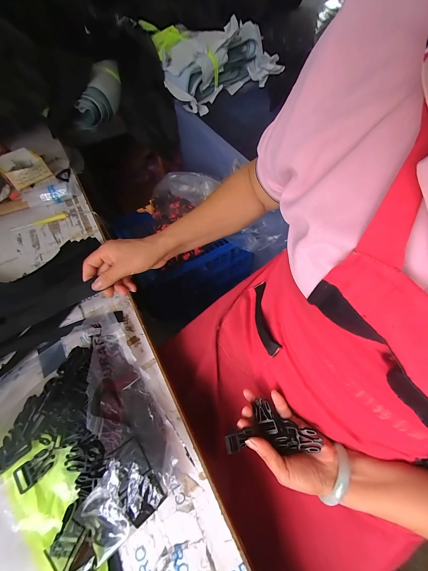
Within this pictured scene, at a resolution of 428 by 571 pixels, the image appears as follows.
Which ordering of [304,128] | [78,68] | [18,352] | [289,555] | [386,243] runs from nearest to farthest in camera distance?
[386,243]
[304,128]
[289,555]
[18,352]
[78,68]

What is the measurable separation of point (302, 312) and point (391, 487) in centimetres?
21.6

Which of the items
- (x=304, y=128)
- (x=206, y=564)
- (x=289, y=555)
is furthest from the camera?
(x=289, y=555)

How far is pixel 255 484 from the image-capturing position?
35.2 cm

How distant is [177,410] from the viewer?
33.6 cm

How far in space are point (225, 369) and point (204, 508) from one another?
192 millimetres

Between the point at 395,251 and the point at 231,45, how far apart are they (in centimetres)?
107.4

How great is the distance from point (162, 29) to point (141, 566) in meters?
1.387

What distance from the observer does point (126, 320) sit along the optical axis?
0.410 metres

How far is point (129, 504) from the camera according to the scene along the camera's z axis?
257mm

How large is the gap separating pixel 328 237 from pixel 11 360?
48.8 cm

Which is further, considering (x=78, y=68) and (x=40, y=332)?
(x=78, y=68)

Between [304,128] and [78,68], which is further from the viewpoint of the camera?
[78,68]

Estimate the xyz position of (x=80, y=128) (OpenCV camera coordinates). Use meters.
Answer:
(-0.443, -0.519, 0.753)

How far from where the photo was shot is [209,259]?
73.6 centimetres

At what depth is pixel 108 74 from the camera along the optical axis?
29.55 inches

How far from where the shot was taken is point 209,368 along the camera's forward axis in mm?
417

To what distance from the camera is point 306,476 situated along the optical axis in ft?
0.906

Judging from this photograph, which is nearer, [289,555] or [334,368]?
[334,368]

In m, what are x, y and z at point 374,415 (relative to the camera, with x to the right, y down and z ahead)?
(0.177, 0.144, 0.252)

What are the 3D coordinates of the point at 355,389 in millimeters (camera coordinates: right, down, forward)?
(157, 116, 253)

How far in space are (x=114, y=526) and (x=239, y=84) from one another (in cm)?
134.0

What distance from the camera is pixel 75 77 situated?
652 mm
